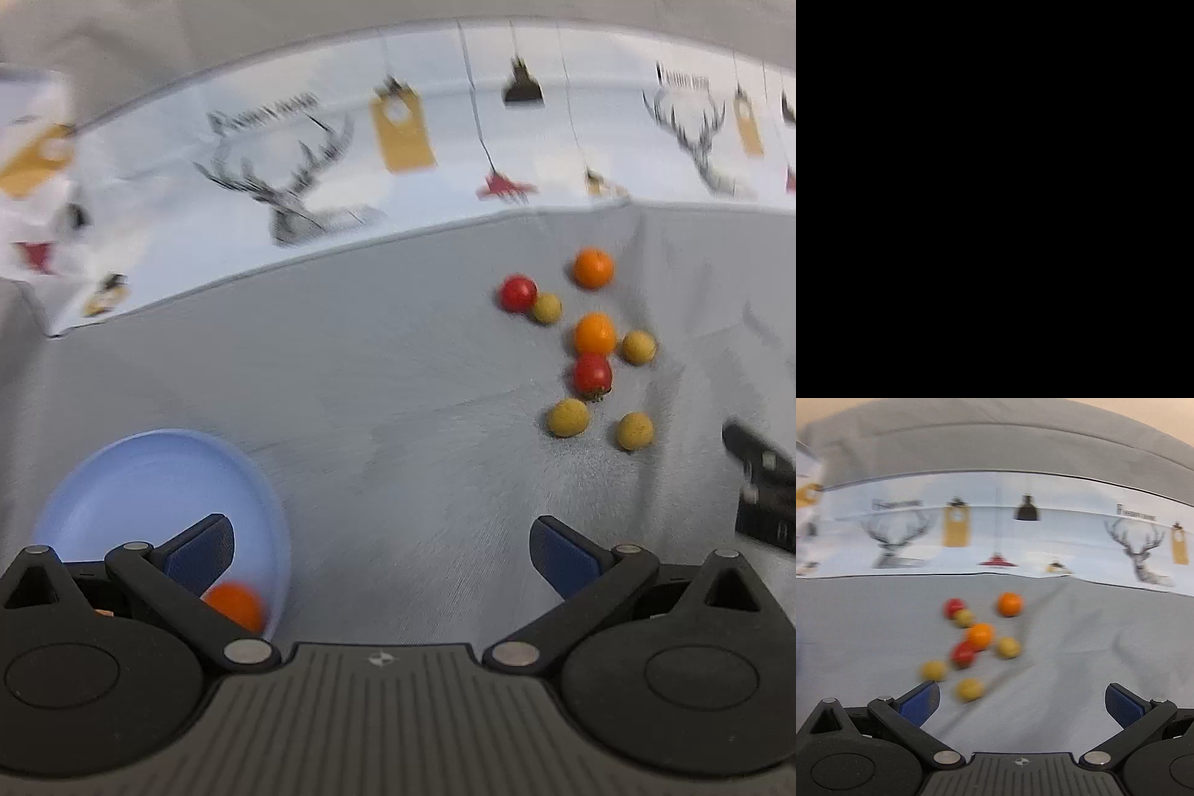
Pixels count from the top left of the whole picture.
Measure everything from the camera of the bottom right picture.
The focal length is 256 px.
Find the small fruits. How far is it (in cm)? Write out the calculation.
Pixel: (977, 647)
Endpoints: (970, 644), (992, 627)
Apparent size = √((992 - 970)² + (644 - 627)²) = 28 px
True size ≈ 3.7 cm
Depth = focal length × true size / apparent size = 256 × 3.7 / 28 = 33.8 cm
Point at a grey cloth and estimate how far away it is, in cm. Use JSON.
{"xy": [1093, 640], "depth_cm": 36.0}
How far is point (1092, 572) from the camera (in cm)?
56.4
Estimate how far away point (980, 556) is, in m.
0.55
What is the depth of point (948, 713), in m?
0.25
